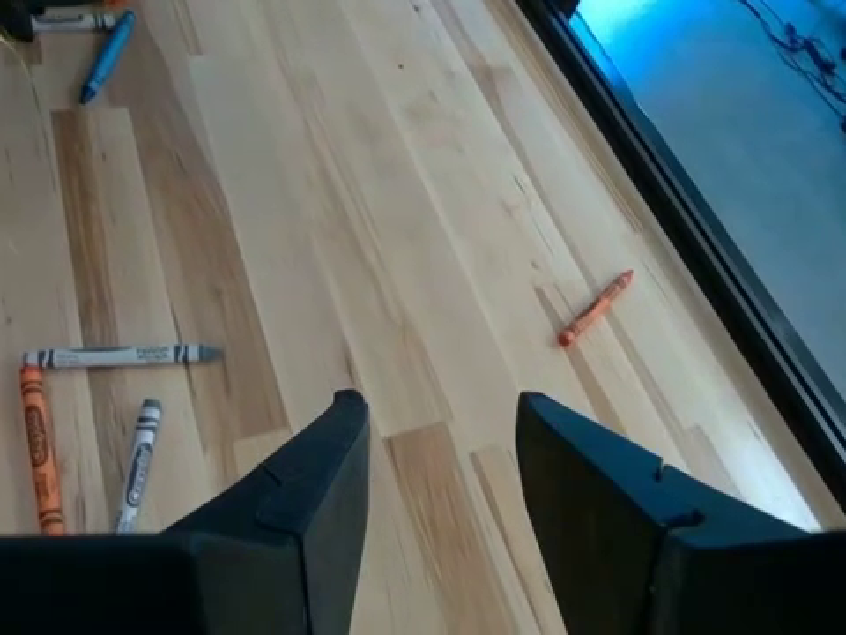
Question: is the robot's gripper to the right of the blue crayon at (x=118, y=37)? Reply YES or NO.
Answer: YES

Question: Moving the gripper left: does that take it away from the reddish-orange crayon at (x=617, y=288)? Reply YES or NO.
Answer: YES

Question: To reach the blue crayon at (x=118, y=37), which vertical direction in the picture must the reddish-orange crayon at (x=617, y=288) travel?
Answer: up

